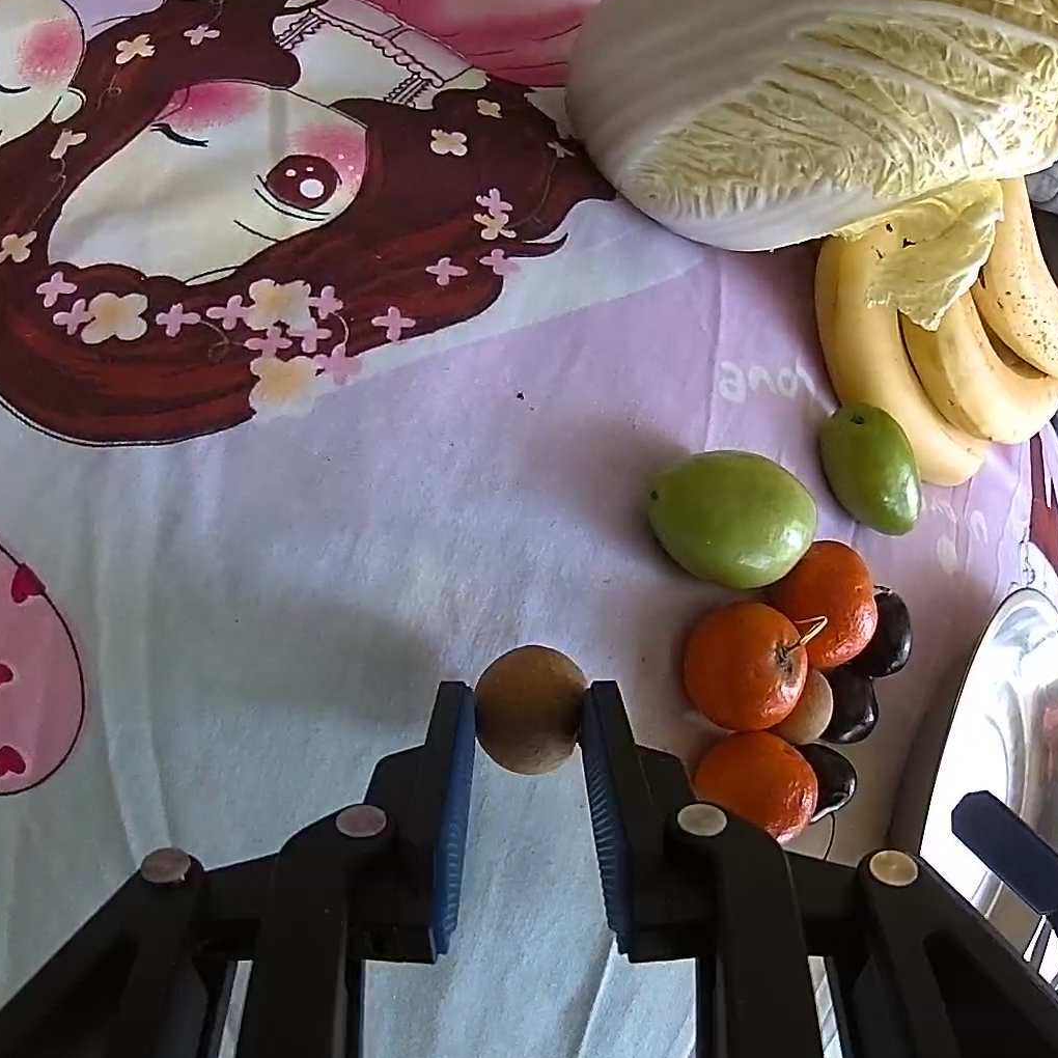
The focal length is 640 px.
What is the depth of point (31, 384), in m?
0.115
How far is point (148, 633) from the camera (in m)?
0.120
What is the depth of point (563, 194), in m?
0.193
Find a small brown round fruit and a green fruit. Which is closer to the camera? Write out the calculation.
Small brown round fruit: at (532, 689), depth: about 12.1 cm
Green fruit: at (728, 516), depth: about 16.2 cm
Depths: 12.1 < 16.2
Closer: small brown round fruit
